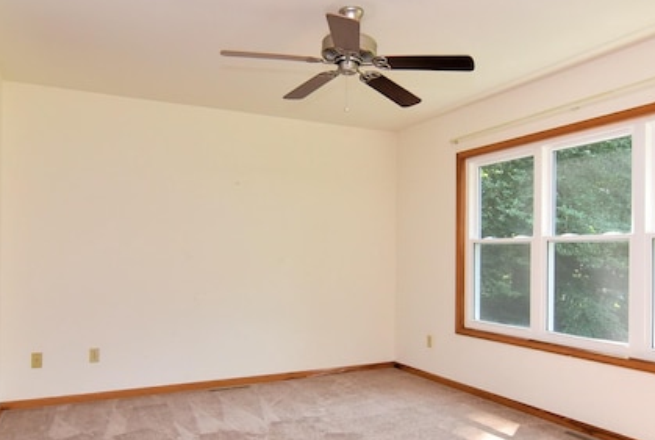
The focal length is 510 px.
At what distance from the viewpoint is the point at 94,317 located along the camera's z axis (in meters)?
4.23

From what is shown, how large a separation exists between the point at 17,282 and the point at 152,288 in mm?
998

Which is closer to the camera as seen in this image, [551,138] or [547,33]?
[547,33]

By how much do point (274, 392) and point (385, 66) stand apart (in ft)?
9.74

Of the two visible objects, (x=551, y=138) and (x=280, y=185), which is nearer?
(x=551, y=138)

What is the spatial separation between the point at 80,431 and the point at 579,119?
13.4 ft

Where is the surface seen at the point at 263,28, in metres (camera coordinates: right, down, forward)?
(-0.37, -1.11, 3.06)

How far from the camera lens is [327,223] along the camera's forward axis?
523 cm

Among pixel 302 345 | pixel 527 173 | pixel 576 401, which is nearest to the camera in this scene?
pixel 576 401

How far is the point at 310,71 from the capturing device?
12.2 feet

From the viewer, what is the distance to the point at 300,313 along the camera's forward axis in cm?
503

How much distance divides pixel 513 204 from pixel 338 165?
1.87 m

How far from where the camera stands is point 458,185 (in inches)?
184

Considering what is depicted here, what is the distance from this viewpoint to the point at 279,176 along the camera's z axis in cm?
502

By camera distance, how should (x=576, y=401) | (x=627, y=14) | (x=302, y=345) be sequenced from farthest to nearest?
(x=302, y=345)
(x=576, y=401)
(x=627, y=14)

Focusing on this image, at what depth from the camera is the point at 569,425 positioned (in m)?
3.42

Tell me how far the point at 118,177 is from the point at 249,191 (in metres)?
1.15

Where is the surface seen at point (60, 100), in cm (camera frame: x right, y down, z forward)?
(-216, -95, 425)

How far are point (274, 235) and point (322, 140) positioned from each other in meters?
1.12

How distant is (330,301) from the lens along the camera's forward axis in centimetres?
518

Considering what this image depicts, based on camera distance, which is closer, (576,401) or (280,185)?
(576,401)

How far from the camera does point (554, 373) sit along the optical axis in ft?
11.8

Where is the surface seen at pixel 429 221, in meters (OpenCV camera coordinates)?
(1.03, 0.02, 5.07)
